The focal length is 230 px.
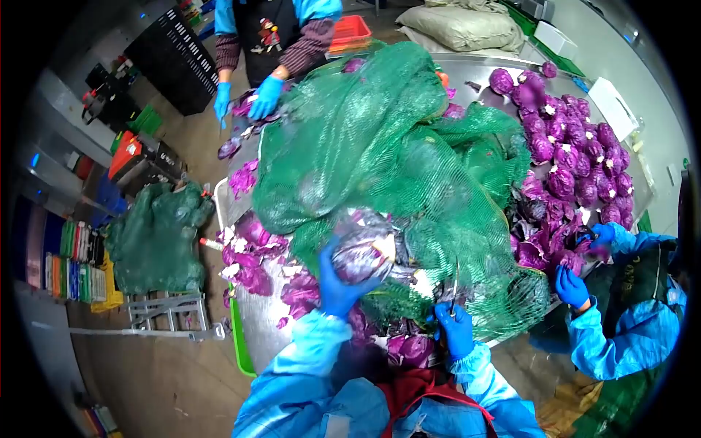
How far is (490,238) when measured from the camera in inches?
20.79

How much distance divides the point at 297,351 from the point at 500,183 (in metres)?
0.653

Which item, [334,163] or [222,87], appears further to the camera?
[222,87]

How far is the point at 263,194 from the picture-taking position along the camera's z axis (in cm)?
54.0

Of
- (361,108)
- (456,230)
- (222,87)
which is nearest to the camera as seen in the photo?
(361,108)

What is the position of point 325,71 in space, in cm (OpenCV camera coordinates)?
(-10.1, -54.8, 68.7)

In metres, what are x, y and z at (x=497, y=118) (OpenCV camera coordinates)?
(0.384, -0.273, 0.461)

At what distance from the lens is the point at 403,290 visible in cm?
46.7

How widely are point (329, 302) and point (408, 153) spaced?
0.392m

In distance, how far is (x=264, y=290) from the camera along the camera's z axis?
0.561 meters

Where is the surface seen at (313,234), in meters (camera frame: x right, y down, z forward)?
(-0.097, 0.034, 0.552)

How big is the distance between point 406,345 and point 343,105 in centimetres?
58.7

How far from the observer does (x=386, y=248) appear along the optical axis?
387 mm

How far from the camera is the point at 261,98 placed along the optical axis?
62.4cm

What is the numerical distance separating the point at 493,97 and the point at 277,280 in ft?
3.429

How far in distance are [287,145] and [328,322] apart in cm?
44.7

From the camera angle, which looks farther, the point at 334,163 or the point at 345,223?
the point at 345,223

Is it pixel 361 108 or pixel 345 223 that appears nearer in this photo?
pixel 361 108

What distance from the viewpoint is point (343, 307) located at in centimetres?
38.4

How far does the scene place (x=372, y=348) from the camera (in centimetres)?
49.4

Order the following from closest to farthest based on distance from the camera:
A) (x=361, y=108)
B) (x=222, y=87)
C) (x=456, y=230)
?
1. (x=361, y=108)
2. (x=456, y=230)
3. (x=222, y=87)

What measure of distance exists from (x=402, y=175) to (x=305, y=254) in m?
0.312

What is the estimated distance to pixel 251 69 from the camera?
0.700 meters
